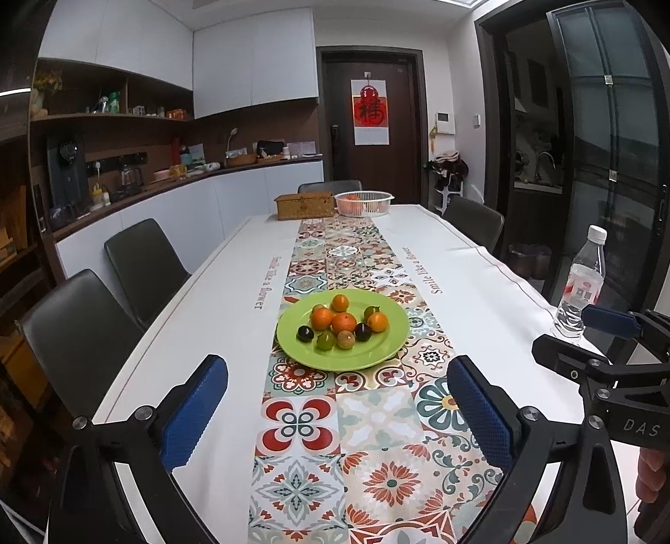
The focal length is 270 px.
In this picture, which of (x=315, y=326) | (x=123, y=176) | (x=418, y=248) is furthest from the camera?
(x=123, y=176)

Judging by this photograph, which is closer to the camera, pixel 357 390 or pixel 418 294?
pixel 357 390

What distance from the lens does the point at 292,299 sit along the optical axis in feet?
1.824

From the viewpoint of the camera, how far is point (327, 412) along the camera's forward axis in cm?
30.2

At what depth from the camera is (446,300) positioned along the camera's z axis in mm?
513

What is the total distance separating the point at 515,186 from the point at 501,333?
1999 millimetres

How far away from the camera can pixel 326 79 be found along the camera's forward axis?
2033 millimetres

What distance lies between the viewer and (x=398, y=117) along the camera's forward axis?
7.257 feet

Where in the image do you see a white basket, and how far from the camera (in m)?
(364, 202), 1.077 m

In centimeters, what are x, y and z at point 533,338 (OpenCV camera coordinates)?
(35.6, 11.5, 37.4)

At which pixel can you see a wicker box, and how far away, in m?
(303, 205), 1.140 m

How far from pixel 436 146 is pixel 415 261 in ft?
6.584

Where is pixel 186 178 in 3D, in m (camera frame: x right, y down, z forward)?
(-1.034, -0.660, 1.587)

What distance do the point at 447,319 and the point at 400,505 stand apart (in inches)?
13.40

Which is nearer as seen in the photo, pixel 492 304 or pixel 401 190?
pixel 492 304

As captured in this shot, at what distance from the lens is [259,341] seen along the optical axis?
43.7 cm

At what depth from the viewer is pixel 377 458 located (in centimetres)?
23.7

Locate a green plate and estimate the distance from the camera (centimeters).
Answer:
(386,348), 37.9 centimeters

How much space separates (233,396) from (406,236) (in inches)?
28.47

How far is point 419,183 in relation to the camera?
239.4 cm
